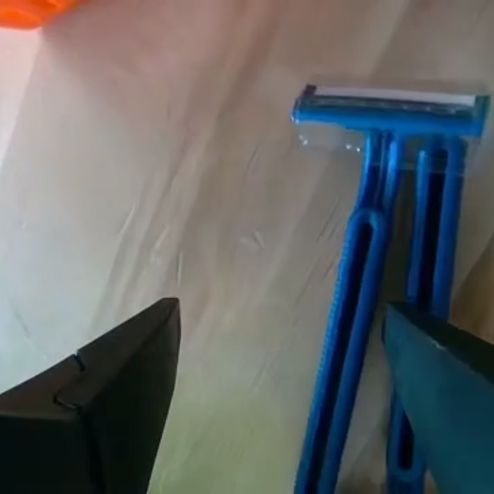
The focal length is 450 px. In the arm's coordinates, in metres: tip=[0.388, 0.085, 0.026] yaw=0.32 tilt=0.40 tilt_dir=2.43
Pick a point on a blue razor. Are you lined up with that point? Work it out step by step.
Blue razor: at (372, 260)
Spot straight below the gripper: (287, 321)
Error right in the image ~ 0.021 m
Error up in the image ~ 0.016 m
Image right, in the arm's axes = (cos(yaw), sin(yaw)) = (cos(0.32), sin(0.32)) = (0.949, 0.315)
Image up, in the arm's axes = (-sin(yaw), cos(yaw)) = (-0.315, 0.949)
Move = error right * image right + error up * image up = 0.021 * (0.949, 0.315) + 0.016 * (-0.315, 0.949) = (0.015, 0.022) m
Target = tip + move = (0.388, 0.085) + (0.015, 0.022) = (0.403, 0.107) m
Length of the move = sqrt(0.015**2 + 0.022**2) = 0.027 m
Lined up (within 0.02 m)? 0.027 >= 0.02, so no
